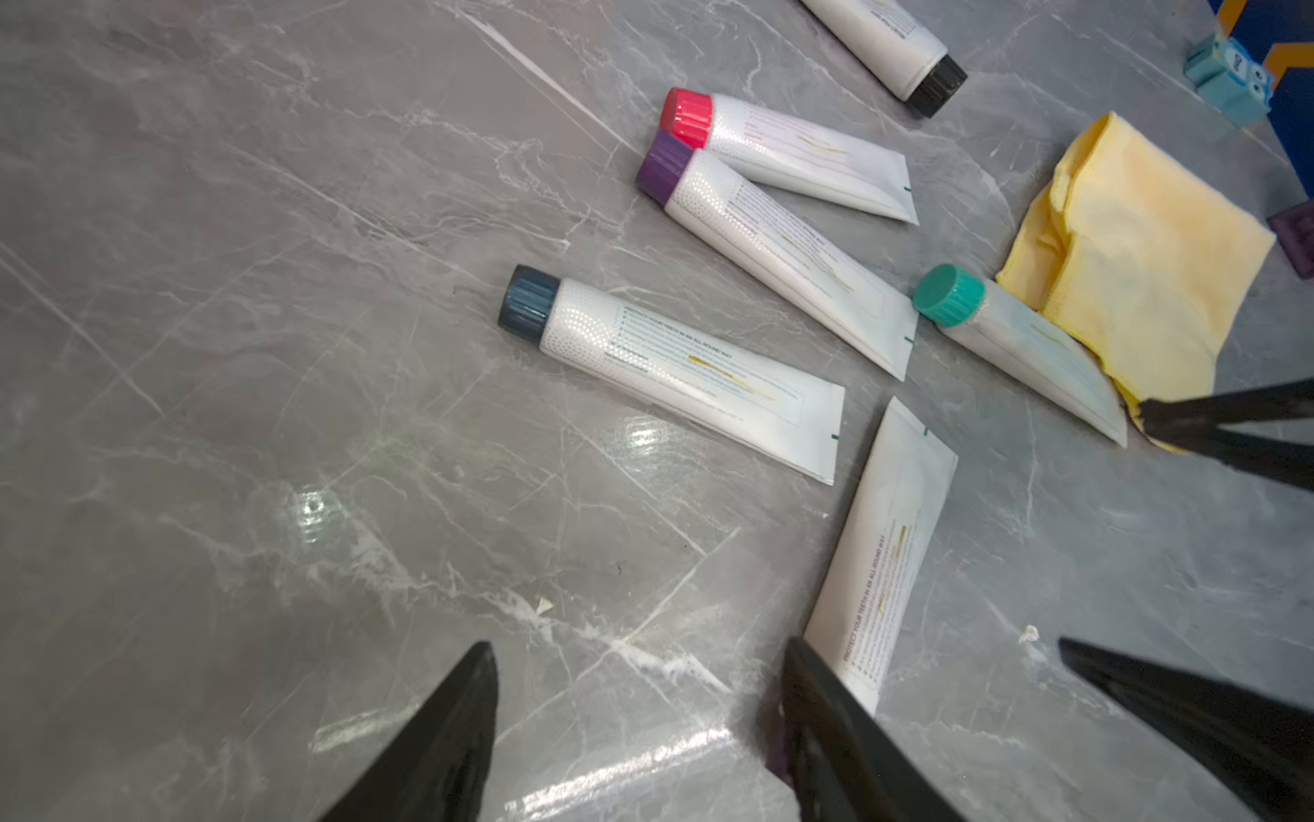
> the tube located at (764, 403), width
About 0.035 m across.
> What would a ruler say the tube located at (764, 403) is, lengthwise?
0.167 m.
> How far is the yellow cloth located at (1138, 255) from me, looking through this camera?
Close to 0.310 m.
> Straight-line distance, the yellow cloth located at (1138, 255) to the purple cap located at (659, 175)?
Somewhere around 0.341 m.
